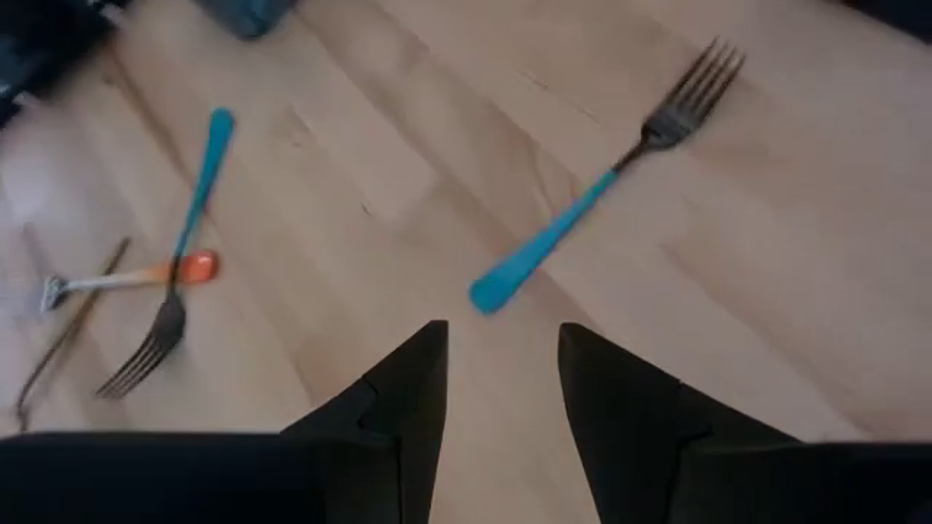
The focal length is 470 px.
what's the side-to-side gap from the fingers to the blue-handled fork @ (605,181)
Measure in cm. No need to be exact.
6 right
find the forward offset of the blue-handled fork @ (605,181) from the fingertips along the tool axis
Measure in cm. No need to be exact.
14
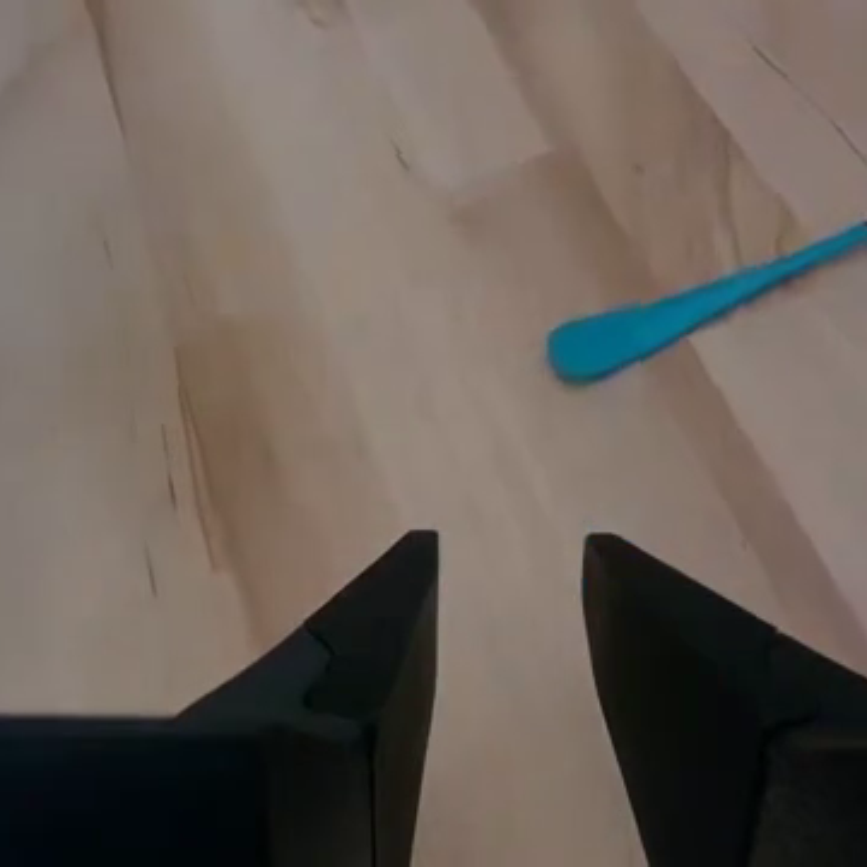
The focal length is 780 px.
what's the side-to-side gap from the fingers to the blue-handled fork @ (834,242)
Measure in cm. No need to be exact.
10 right
find the forward offset of the blue-handled fork @ (834,242) from the fingertips along the tool axis
Measure in cm. No need to be exact.
13
